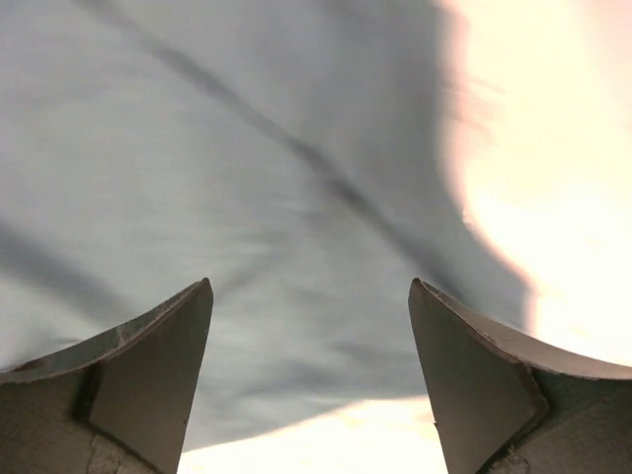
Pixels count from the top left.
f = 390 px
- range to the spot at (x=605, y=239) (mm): 188
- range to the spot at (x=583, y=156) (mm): 183
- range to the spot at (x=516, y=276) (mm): 200
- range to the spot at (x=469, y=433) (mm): 93
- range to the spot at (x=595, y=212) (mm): 186
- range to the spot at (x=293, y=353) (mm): 239
